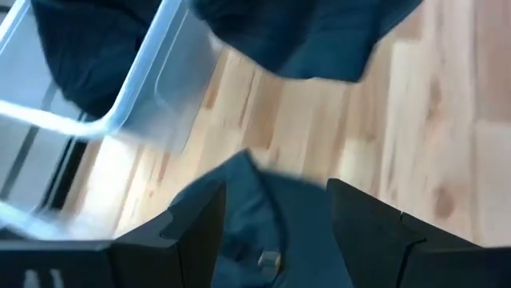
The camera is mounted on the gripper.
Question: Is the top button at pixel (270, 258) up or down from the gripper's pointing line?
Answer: down

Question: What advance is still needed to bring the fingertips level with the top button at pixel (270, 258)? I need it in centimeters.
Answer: 11.8 cm

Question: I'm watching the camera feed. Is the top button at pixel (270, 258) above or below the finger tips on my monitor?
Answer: below

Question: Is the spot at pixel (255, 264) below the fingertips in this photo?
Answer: yes

